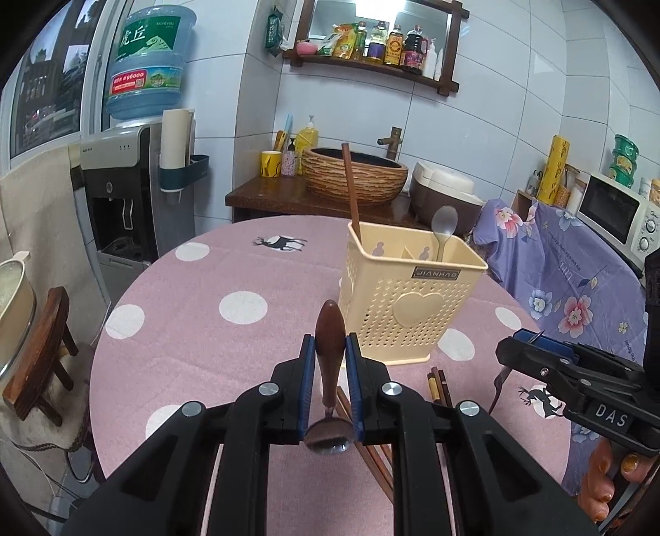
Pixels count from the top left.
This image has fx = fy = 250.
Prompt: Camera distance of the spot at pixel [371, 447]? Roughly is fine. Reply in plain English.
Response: Estimated at 0.20 meters.

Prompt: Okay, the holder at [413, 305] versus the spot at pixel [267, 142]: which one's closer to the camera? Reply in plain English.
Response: The holder at [413, 305] is closer to the camera.

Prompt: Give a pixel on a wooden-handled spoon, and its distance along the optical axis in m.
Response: [330, 330], 0.12 meters

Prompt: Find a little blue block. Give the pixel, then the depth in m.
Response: This image doesn't seem to have a little blue block in it.

